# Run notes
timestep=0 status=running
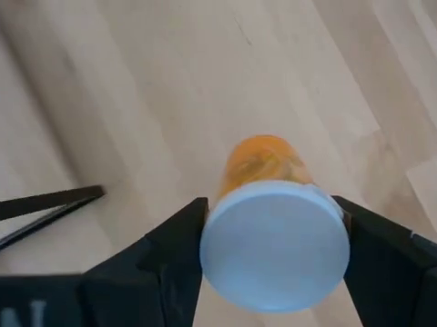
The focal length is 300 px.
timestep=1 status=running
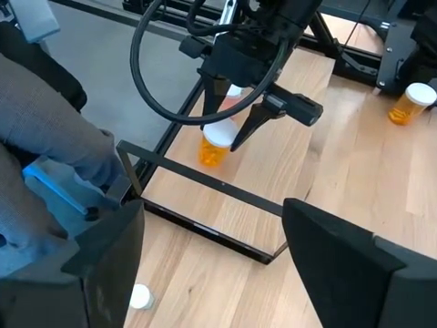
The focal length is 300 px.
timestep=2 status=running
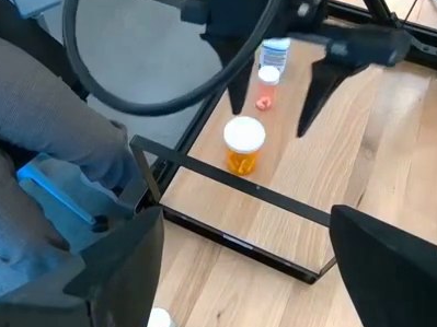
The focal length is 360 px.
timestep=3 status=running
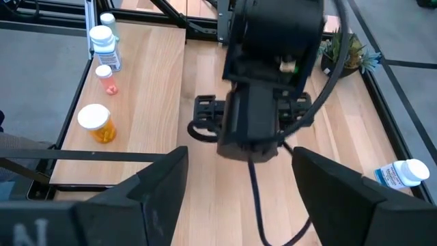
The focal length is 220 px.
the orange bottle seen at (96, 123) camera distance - 13.3 in
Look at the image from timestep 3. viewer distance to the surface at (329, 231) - 3.0 in
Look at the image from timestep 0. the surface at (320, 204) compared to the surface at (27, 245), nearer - the surface at (320, 204)
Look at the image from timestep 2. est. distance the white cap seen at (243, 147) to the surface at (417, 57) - 15.7 in
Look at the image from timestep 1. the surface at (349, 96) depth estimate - 23.5 in
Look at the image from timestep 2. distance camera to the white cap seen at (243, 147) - 15.0 in
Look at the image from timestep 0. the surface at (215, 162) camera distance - 11.1 in
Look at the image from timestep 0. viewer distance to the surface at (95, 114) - 11.6 in
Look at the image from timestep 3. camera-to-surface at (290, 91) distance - 8.4 in
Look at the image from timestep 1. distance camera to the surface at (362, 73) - 23.7 in
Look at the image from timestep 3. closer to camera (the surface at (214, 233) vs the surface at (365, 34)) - the surface at (214, 233)
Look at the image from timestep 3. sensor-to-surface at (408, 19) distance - 95.9 in
